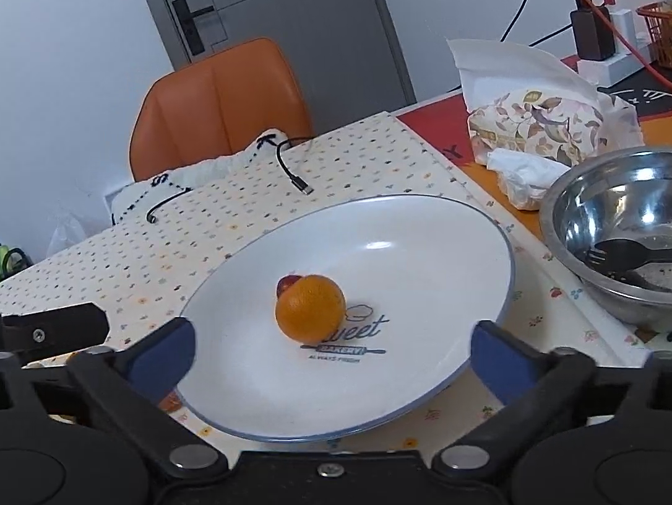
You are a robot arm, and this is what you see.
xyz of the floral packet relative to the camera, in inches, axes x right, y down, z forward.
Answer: (6.3, -2.9, 13.2)
